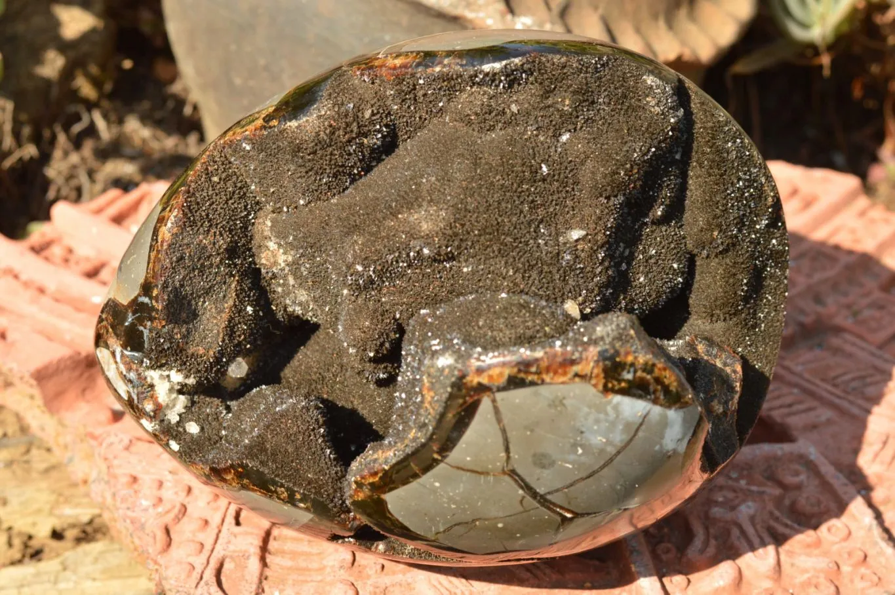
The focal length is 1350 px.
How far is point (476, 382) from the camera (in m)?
0.35
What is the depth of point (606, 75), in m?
0.39
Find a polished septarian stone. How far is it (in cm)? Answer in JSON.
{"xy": [461, 300], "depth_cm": 37.8}
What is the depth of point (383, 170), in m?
0.40
